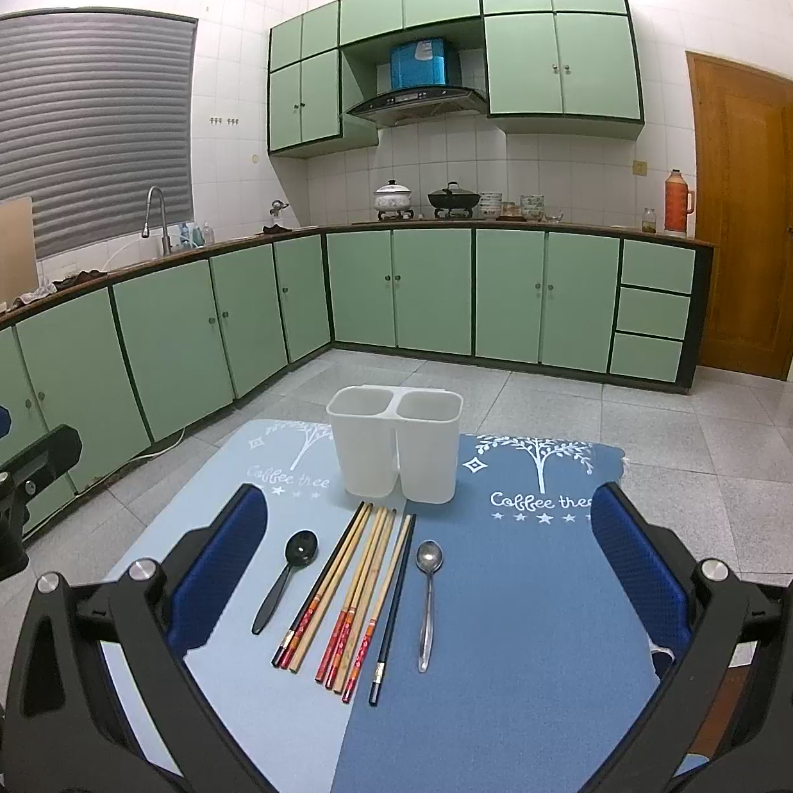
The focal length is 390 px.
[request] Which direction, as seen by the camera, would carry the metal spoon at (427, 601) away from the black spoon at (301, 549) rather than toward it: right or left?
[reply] Right.
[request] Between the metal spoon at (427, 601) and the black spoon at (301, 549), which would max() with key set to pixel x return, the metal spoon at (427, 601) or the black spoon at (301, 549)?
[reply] The metal spoon.
